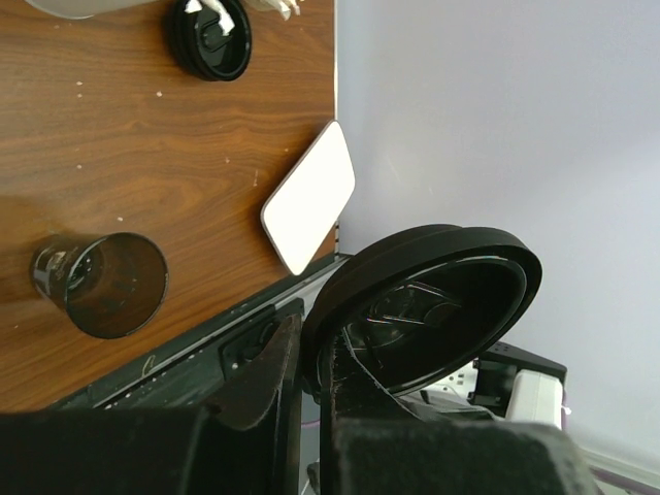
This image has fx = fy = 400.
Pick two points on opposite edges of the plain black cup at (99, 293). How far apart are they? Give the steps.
Physical size ≈ 8.3 cm
Opposite edges: (97, 236), (101, 337)
Size in the image = √((101 - 97)² + (337 - 236)²) = 101 px
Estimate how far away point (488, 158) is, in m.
0.690
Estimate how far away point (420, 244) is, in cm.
12.0
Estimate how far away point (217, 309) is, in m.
0.559
